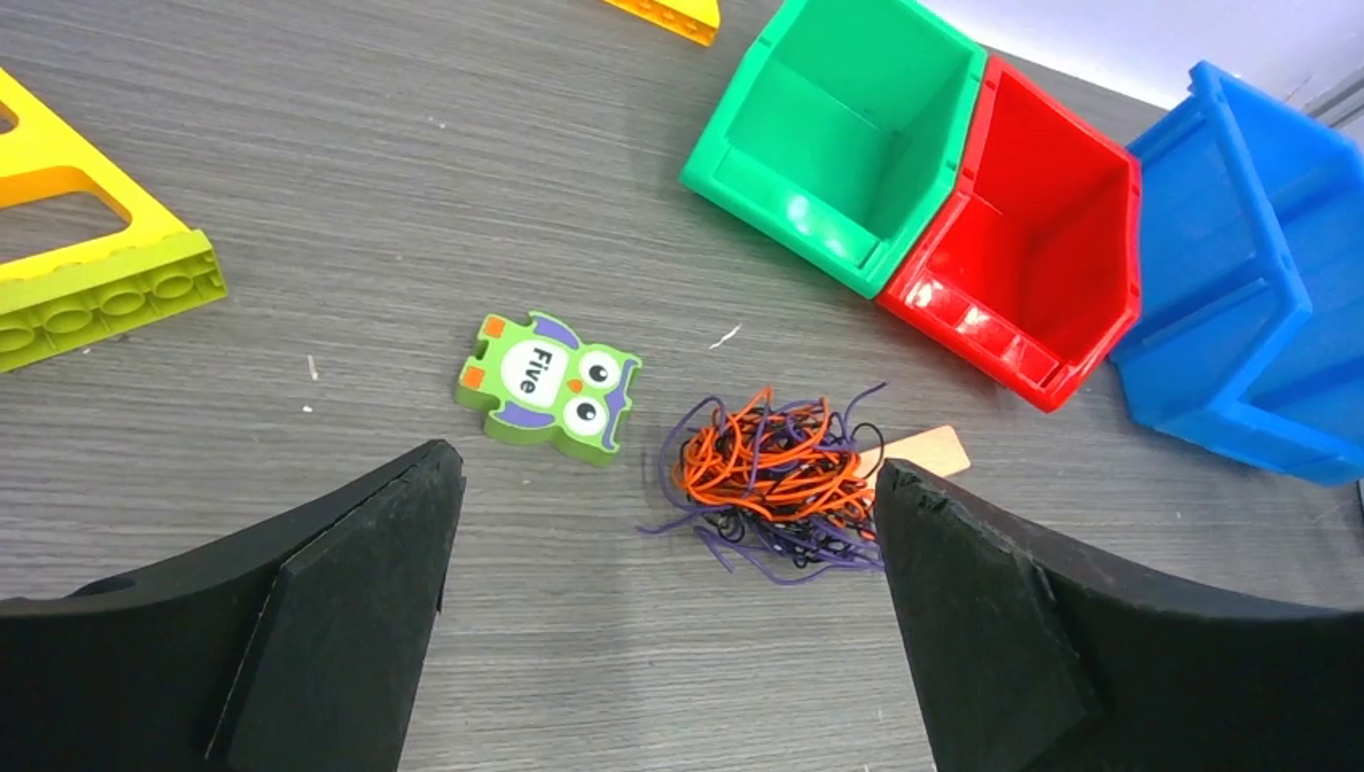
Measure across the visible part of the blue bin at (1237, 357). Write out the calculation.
Actual size ≈ 25.0 cm
Opposite edges: (1237, 81), (1237, 459)
Apparent size = 459 - 81 = 378 px
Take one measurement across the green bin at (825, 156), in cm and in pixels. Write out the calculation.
Actual size ≈ 12.1 cm
Opposite edges: (743, 58), (952, 188)
Apparent size = sqrt((952 - 743)^2 + (188 - 58)^2) = 246 px
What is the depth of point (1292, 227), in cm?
50.5
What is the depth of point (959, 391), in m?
0.397
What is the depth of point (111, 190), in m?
0.254
